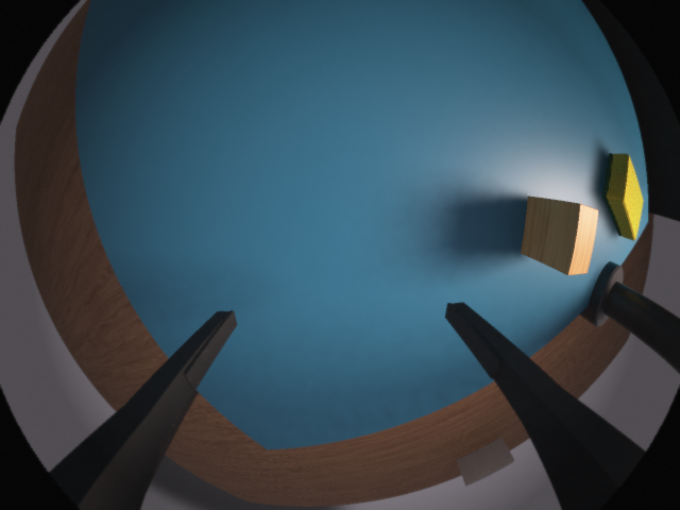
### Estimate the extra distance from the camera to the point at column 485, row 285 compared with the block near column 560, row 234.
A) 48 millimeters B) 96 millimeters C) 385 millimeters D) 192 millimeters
A

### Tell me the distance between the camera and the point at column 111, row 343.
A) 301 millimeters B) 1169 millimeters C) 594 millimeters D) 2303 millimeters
B

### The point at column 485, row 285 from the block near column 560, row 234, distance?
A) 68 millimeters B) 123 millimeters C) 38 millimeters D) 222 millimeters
A

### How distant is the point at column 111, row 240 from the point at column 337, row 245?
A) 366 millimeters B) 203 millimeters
B

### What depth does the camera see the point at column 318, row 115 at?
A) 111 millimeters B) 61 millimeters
A

